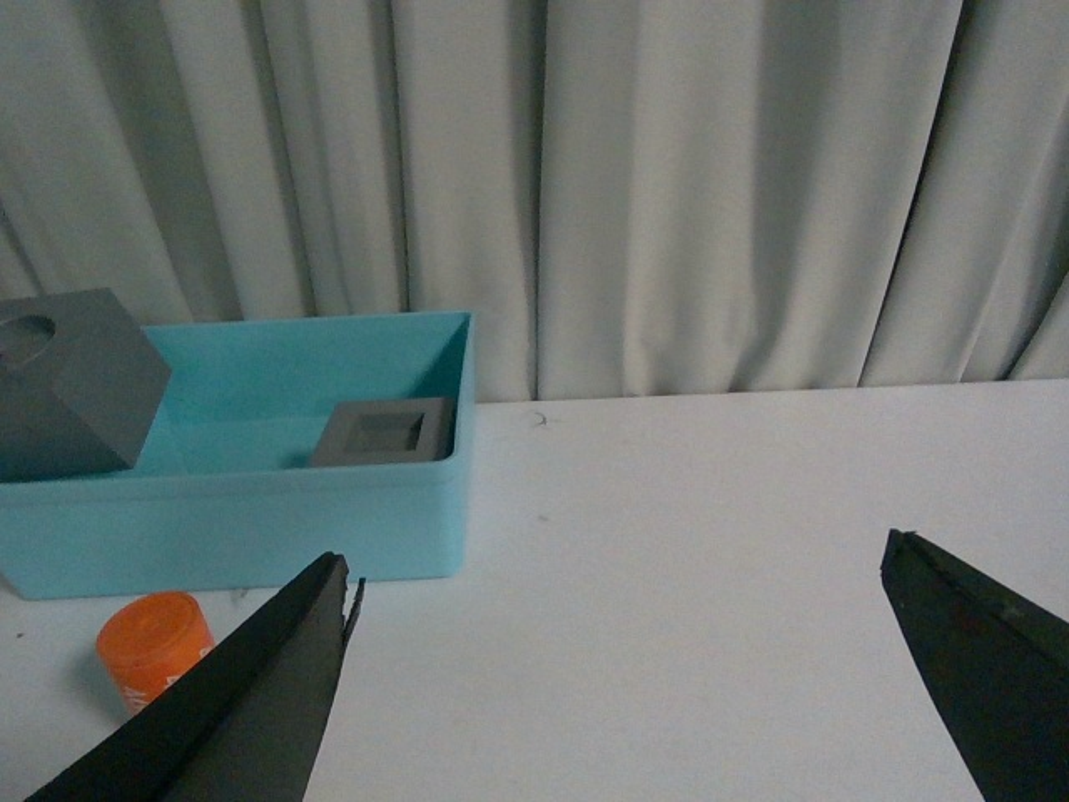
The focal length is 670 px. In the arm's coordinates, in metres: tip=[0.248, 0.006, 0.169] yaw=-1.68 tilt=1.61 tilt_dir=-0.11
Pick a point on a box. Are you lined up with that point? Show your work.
Box: at (194, 527)
Spot straight below the gripper: below the image
Error right in the image ≈ -0.227 m
Error up in the image ≈ 0.251 m
Image right, in the arm's axes = (cos(yaw), sin(yaw)) = (cos(-1.68), sin(-1.68)) = (-0.109, -0.994)
Image up, in the arm's axes = (-sin(yaw), cos(yaw)) = (0.994, -0.109)
Move = error right * image right + error up * image up = -0.227 * (-0.109, -0.994) + 0.251 * (0.994, -0.109) = (0.274, 0.198) m
Goal = tip + move = (0.248, 0.006) + (0.274, 0.198) = (0.522, 0.204) m
Distance to move = sqrt(0.274^2 + 0.198^2) = 0.338 m
Lined up (within 0.02 m)? 0.338 >= 0.02, so no
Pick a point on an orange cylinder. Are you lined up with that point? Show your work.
Orange cylinder: at (157, 635)
Spot straight below the gripper: below the image
Error right in the image ≈ -0.195 m
Error up in the image ≈ 0.151 m
Image right, in the arm's axes = (cos(yaw), sin(yaw)) = (cos(-1.68), sin(-1.68)) = (-0.109, -0.994)
Image up, in the arm's axes = (-sin(yaw), cos(yaw)) = (0.994, -0.109)
Move = error right * image right + error up * image up = -0.195 * (-0.109, -0.994) + 0.151 * (0.994, -0.109) = (0.171, 0.177) m
Goal = tip + move = (0.248, 0.006) + (0.171, 0.177) = (0.419, 0.183) m
Distance to move = sqrt(0.171^2 + 0.177^2) = 0.246 m
Lined up (within 0.02 m)? 0.246 >= 0.02, so no
